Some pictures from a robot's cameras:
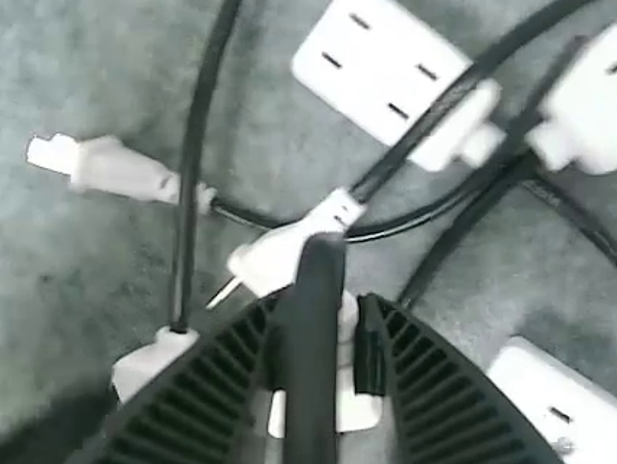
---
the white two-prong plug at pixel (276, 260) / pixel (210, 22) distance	7.6cm.
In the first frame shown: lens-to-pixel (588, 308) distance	17.2cm.
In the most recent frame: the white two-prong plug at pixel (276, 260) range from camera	18.3cm.
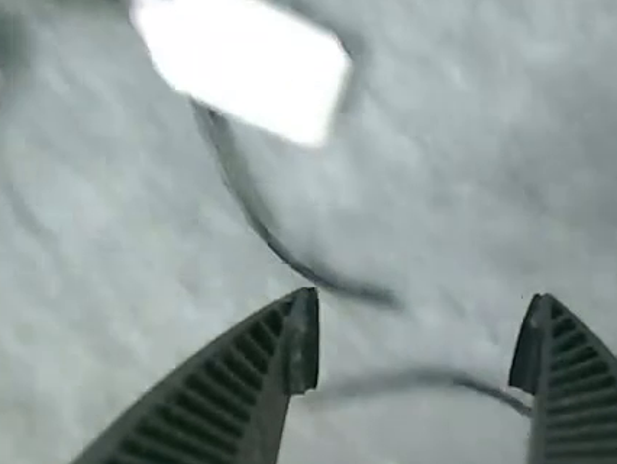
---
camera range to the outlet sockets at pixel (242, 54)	19.0cm.
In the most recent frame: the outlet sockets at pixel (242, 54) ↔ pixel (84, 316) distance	10.0cm.
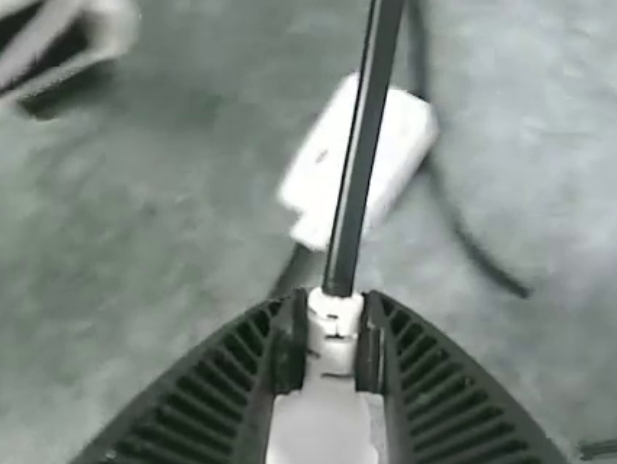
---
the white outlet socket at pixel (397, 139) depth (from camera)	21.6cm.
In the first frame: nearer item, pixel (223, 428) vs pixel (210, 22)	Pixel (223, 428).
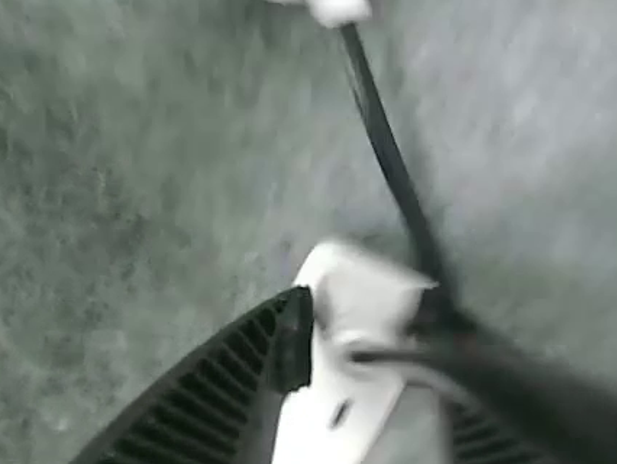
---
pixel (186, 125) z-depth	15.3cm.
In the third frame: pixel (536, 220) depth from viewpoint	22.0cm.
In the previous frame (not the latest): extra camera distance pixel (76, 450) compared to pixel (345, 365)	9.1cm.
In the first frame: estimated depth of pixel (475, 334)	18.2cm.
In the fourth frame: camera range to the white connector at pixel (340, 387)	14.0cm.
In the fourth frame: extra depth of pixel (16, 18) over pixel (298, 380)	3.8cm.
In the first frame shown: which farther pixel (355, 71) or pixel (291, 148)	Pixel (291, 148).
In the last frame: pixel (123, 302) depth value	15.9cm.
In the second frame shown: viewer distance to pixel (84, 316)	22.2cm.
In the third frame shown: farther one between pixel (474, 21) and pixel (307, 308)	Pixel (474, 21).
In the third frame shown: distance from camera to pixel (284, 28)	23.6cm.
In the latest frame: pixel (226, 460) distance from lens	9.0cm.
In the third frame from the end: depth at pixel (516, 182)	21.8cm.
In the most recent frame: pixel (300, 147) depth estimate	15.2cm.
